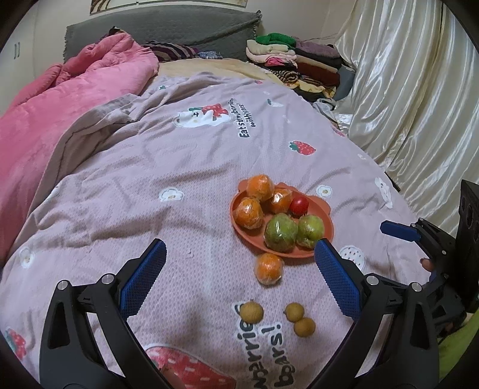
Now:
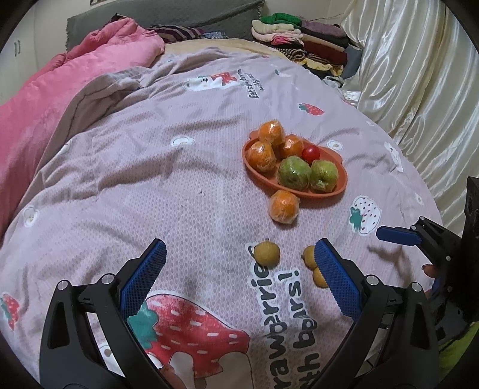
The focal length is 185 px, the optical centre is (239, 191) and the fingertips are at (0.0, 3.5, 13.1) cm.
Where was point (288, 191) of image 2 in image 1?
[273, 254]
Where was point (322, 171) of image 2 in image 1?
[308, 230]
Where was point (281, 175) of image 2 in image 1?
[267, 236]
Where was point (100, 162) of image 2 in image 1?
[91, 215]
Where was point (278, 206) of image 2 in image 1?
[263, 271]
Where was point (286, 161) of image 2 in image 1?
[273, 222]
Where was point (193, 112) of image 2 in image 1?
[182, 158]
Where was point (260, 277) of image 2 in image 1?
[245, 331]
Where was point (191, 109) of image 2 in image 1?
[180, 154]
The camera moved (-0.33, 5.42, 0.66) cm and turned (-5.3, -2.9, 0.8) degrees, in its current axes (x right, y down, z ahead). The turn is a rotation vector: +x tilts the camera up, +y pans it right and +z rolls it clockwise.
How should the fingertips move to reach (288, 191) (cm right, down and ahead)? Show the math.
In image 1: (273, 254)
Lens distortion: too large to triangulate
Depth ≈ 20.3 cm
Right of the camera = (x - centre x) × depth / focal length = (288 - 239) × 20.3 / 185 = 5.4 cm
Down from the camera = (y - centre y) × depth / focal length = (191 - 191) × 20.3 / 185 = 0.0 cm
Offset = (right, down, depth) - fingertips = (5.4, 0.0, 20.3) - (0.0, 3.5, 13.1) = (5.4, -3.5, 7.2) cm
Between the fingers? no
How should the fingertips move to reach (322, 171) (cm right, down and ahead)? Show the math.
In image 1: (308, 230)
Lens distortion: too large to triangulate
Depth ≈ 21.8 cm
Right of the camera ≈ 10.6 cm
Down from the camera ≈ -2.5 cm
Offset = (right, down, depth) - fingertips = (10.6, -2.5, 21.8) - (0.0, 3.5, 13.1) = (10.6, -6.0, 8.7) cm
Between the fingers? no
